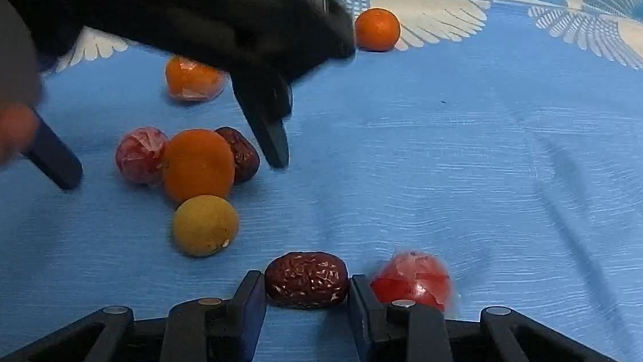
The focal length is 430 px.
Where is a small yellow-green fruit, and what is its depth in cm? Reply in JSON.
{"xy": [204, 227], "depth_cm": 17.3}
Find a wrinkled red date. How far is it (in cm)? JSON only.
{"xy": [299, 278], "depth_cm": 14.1}
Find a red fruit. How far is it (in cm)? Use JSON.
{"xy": [418, 276], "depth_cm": 14.8}
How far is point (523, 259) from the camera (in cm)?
17.2
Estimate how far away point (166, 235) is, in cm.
18.8
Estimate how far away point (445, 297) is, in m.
0.149
